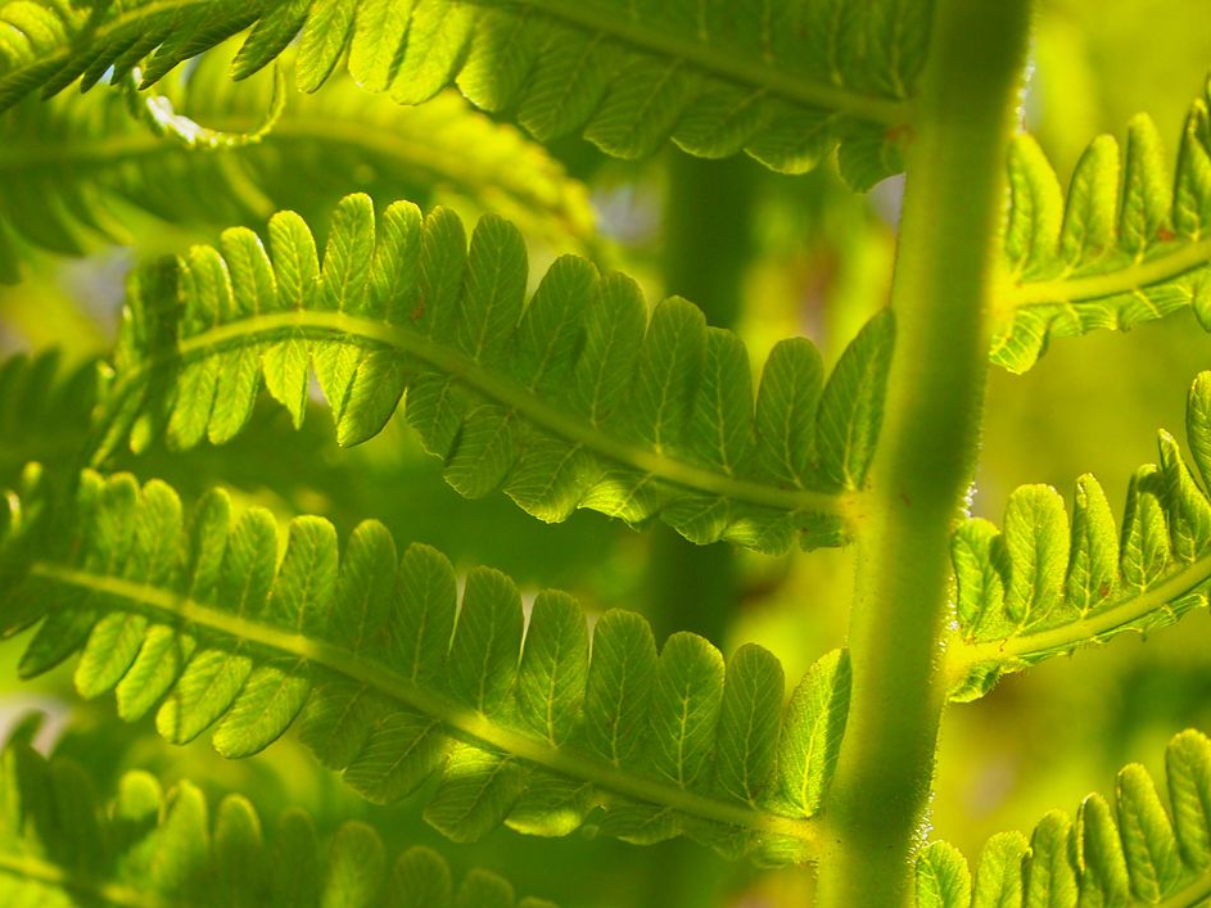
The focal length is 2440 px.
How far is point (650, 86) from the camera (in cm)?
19.1
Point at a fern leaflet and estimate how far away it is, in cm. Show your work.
Location: (418, 671)
Opposite edges: (17, 573), (825, 782)
Size in the image = √((825 − 17)² + (782 − 573)²) = 835 px
True size ≈ 6.8 cm
Depth = focal length × true size ÷ size in the image = 2440 × 6.8 ÷ 835 = 19.9 cm
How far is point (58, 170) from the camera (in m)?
0.233
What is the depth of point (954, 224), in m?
0.185
